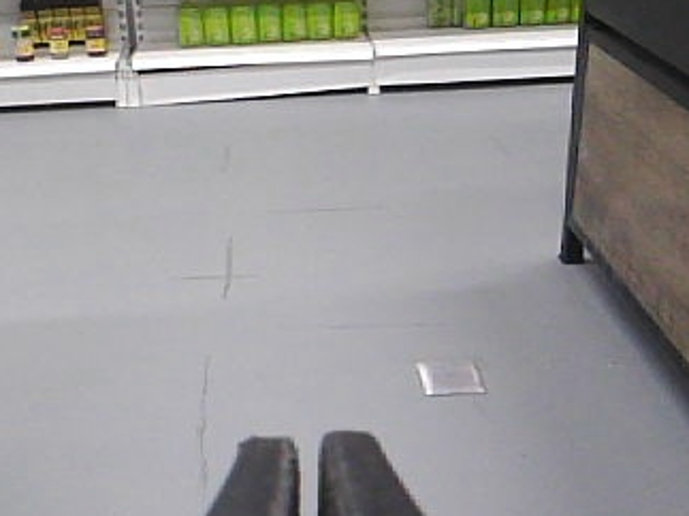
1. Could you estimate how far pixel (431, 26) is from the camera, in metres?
approximately 4.176m
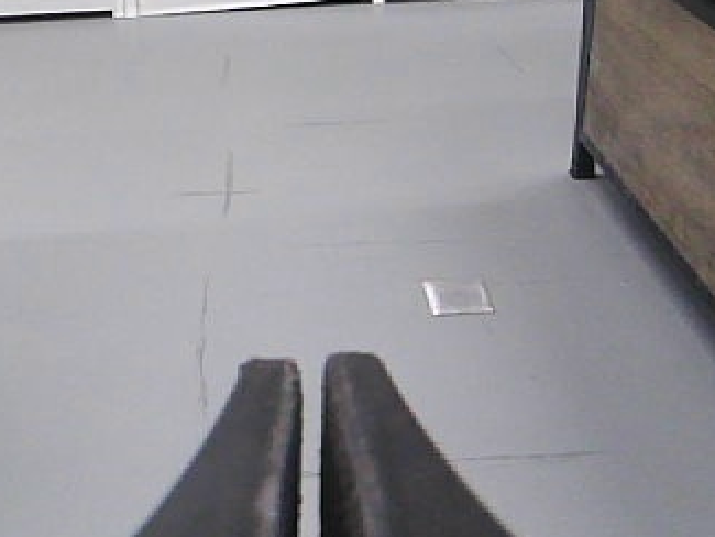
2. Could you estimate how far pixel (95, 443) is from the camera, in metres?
approximately 1.685m
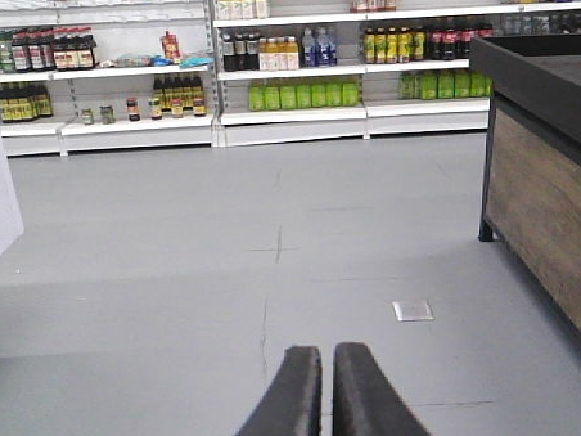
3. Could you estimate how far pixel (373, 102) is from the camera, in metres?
approximately 4.163m
